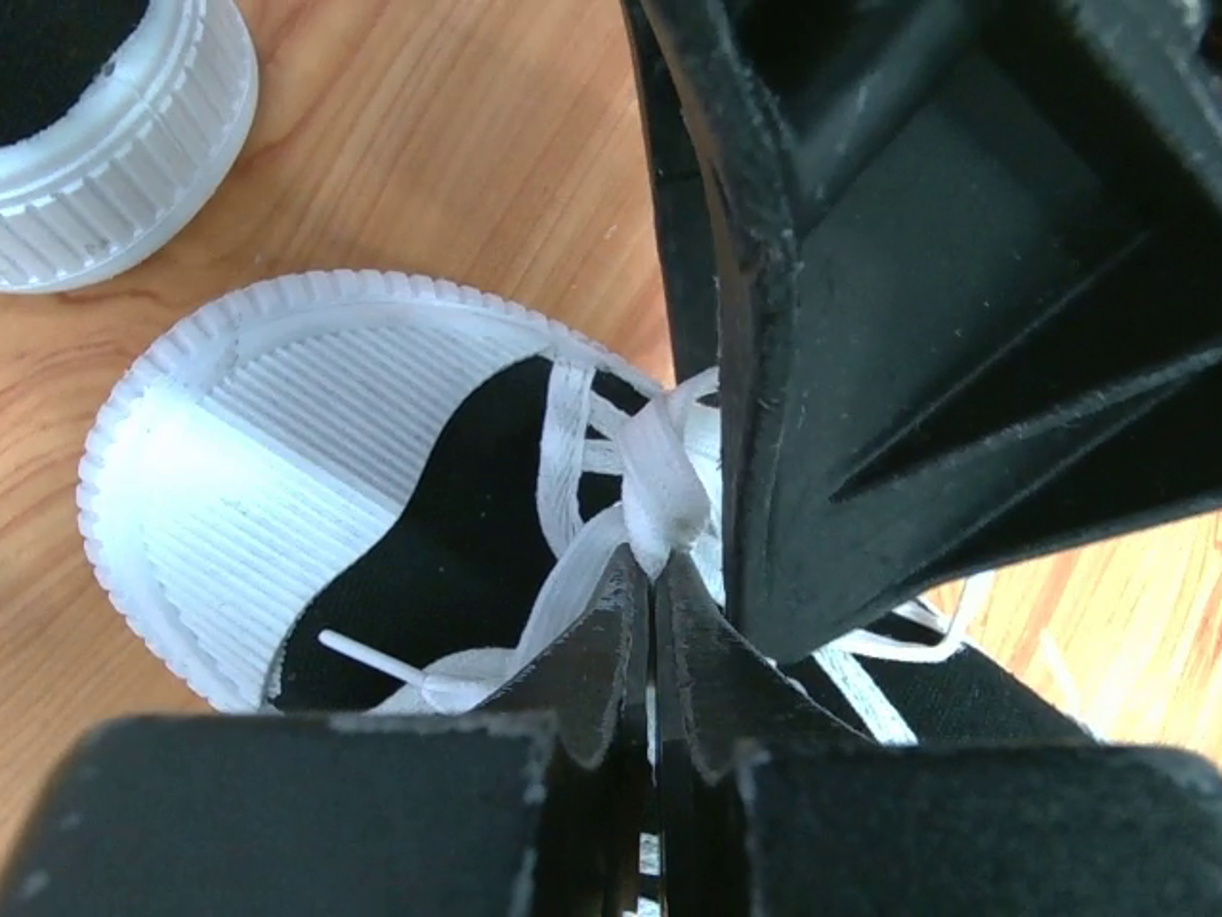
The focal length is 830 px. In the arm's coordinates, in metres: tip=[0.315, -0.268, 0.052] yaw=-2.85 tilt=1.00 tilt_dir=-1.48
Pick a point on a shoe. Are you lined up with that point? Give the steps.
Shoe: at (48, 115)
Going straight down, the gripper lands at: (654, 563)
Gap right in the picture ≈ -0.094 m
Gap up in the picture ≈ 0.063 m
Picture right, in the arm's axes = (cos(yaw), sin(yaw)) = (cos(-2.85), sin(-2.85)) = (-0.958, -0.287)
Picture up, in the arm's axes = (-sin(yaw), cos(yaw)) = (0.287, -0.958)
Move = gap right · picture right + gap up · picture up = -0.094 · (-0.958, -0.287) + 0.063 · (0.287, -0.958) = (0.108, -0.033) m
Goal = tip + move = (0.315, -0.268) + (0.108, -0.033) = (0.423, -0.301) m
Length of the move = √(0.108² + (-0.033)²) = 0.113 m
Lined up (within 0.02 m)? 0.113 ≥ 0.02, so no
